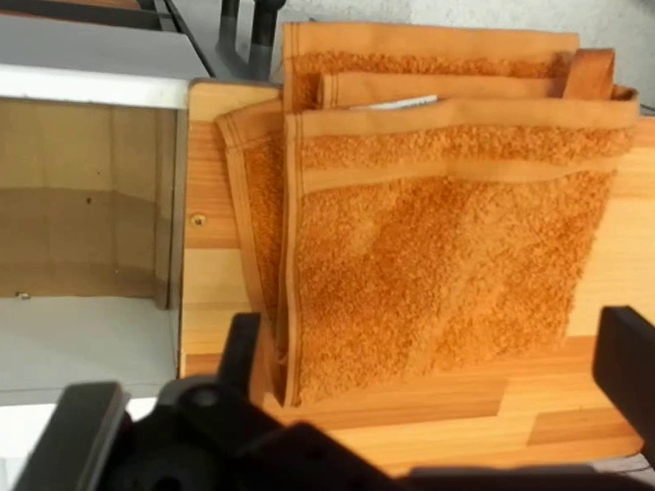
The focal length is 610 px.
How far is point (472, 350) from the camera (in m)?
0.341
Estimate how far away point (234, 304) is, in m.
0.307
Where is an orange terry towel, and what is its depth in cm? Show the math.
Pixel: (449, 191)
Opposite edges: (284, 262), (608, 192)
Size in pixels = sqrt((608 - 284)^2 + (262 - 192)^2) = 331 px
Physical size: about 16.8 cm
Depth = focal length * physical size / size in pixels = 610 * 16.8 / 331 = 31.0 cm
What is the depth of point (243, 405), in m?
0.112
